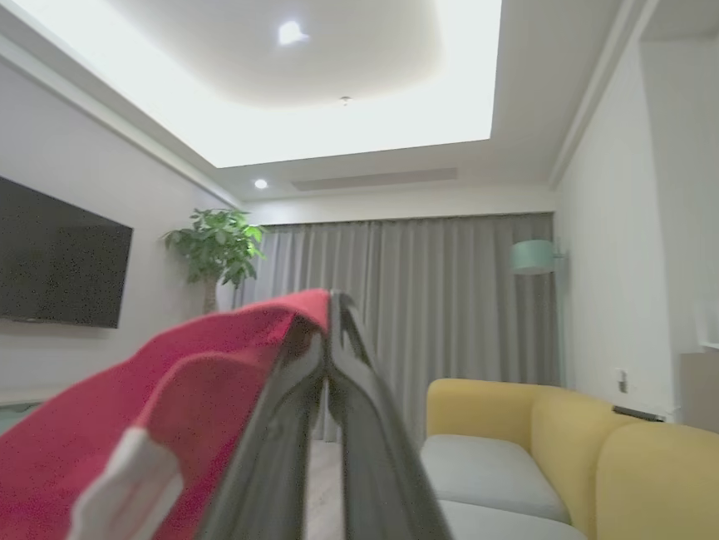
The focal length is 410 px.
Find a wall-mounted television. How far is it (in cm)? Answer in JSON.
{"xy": [17, 255], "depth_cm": 210.9}
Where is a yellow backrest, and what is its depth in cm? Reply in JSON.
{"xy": [692, 484], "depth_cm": 73.4}
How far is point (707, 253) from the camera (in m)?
1.422
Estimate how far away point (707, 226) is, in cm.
143.7
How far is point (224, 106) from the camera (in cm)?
268.3
